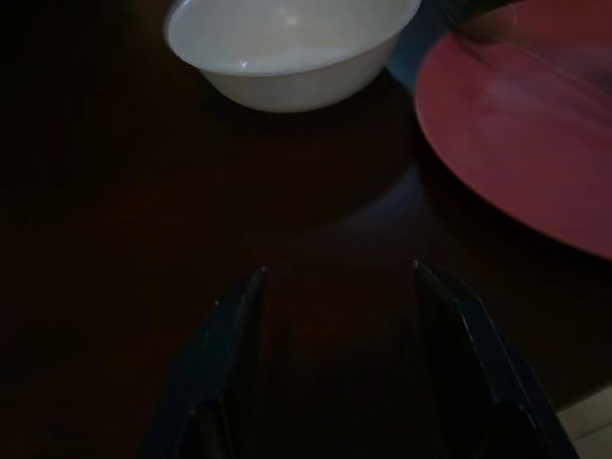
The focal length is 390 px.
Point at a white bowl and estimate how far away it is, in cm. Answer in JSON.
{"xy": [274, 54], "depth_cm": 27.4}
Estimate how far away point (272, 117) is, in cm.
24.9
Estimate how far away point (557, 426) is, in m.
0.06
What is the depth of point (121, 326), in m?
0.18
